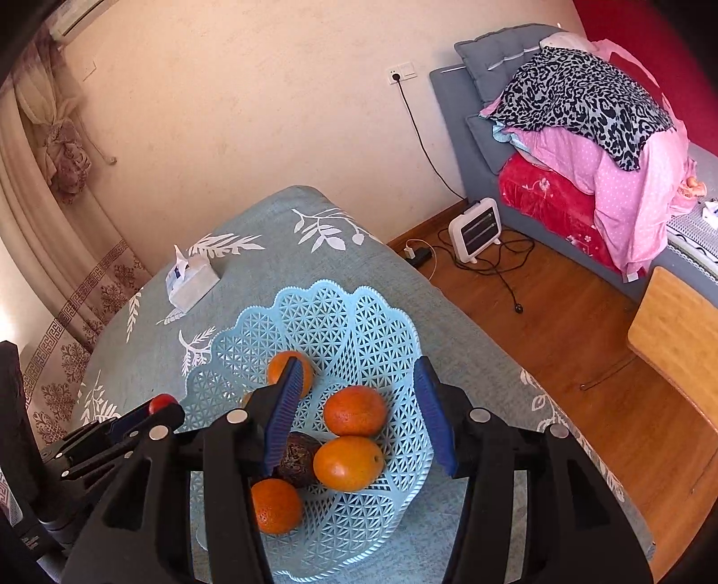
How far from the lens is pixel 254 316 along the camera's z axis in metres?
0.236

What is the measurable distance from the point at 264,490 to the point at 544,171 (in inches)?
52.22

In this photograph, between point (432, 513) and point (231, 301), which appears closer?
point (432, 513)

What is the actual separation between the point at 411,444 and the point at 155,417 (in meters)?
0.166

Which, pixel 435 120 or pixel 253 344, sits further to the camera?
pixel 435 120

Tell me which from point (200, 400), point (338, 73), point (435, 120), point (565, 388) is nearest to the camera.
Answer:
point (200, 400)

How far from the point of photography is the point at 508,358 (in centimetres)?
17.5

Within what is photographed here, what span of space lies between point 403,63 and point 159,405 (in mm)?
1532

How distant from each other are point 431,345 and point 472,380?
0.044 meters

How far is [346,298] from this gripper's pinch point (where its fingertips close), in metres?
0.084

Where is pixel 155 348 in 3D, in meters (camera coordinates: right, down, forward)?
(-0.348, 0.093, 0.381)

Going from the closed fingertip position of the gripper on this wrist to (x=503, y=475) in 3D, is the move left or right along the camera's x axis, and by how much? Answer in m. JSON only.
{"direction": "right", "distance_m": 0.036}

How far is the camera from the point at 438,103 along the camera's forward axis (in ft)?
3.828

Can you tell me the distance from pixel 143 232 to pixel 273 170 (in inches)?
26.79

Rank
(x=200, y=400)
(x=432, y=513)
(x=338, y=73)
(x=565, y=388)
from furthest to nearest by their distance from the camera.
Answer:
(x=338, y=73), (x=565, y=388), (x=200, y=400), (x=432, y=513)

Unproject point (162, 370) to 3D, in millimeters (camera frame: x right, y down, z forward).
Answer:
(-291, 114, 330)

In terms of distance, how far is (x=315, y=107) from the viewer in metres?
1.008

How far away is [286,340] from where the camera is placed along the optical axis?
0.780 feet

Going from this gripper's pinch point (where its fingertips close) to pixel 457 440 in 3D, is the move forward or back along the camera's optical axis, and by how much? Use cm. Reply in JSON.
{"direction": "back", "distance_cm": 5.9}

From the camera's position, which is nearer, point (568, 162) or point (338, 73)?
point (568, 162)

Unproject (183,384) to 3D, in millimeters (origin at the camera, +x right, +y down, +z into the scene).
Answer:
(-221, 115, 291)

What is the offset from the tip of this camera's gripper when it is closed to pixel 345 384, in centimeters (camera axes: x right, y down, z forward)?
(-0.9, 3.3, 7.8)

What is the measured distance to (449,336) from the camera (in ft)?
0.669

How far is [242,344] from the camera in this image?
0.771 ft

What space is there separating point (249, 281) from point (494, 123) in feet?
4.193

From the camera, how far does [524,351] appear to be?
852 mm

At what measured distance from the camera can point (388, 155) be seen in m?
1.244
